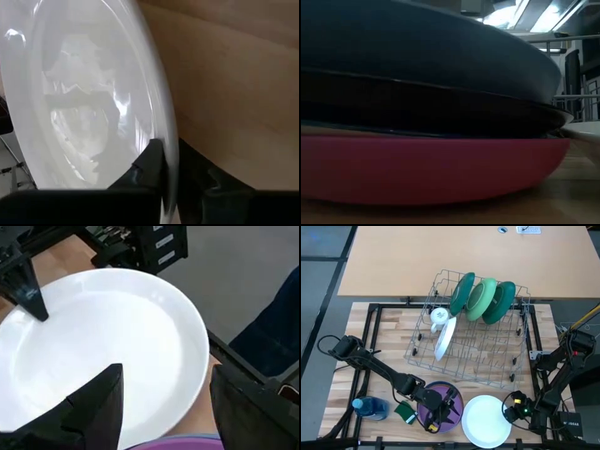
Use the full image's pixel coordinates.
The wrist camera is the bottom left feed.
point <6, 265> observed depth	29.0 centimetres
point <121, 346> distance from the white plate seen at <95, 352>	3.0 centimetres
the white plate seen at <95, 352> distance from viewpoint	32.1 centimetres
